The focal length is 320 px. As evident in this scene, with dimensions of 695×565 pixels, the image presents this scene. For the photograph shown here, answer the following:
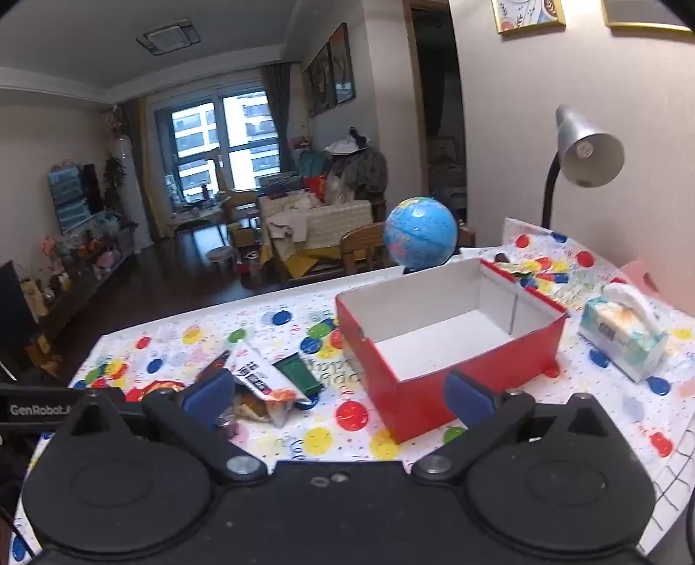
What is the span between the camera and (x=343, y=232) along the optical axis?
218.9 centimetres

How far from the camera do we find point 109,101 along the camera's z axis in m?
3.136

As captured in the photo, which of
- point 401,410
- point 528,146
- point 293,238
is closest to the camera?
point 401,410

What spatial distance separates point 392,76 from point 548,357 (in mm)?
2194

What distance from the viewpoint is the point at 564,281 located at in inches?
23.78

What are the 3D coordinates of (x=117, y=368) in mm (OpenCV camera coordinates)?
(-465, 149, 547)

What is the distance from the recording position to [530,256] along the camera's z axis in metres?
0.712

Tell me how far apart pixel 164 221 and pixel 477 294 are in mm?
4950

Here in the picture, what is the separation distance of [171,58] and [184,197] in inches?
87.83

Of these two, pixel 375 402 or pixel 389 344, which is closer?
pixel 375 402

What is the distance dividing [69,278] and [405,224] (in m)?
3.263

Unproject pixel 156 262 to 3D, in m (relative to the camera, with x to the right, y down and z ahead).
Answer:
(-2.256, -0.420, 3.508)

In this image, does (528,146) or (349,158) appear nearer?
(528,146)

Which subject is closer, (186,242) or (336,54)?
(336,54)

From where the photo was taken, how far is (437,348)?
20.47 inches

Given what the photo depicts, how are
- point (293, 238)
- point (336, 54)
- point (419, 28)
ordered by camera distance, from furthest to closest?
point (419, 28) > point (336, 54) > point (293, 238)

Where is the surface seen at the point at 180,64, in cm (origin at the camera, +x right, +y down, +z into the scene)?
(-221.3, -321.0, 320.7)

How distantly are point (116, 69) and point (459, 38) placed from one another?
160.66 inches

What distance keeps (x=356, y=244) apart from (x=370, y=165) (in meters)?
1.300

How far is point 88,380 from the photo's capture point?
0.514 metres

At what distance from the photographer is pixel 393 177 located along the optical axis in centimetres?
222.0

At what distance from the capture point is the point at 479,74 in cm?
94.4

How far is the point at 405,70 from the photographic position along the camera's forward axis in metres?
1.860
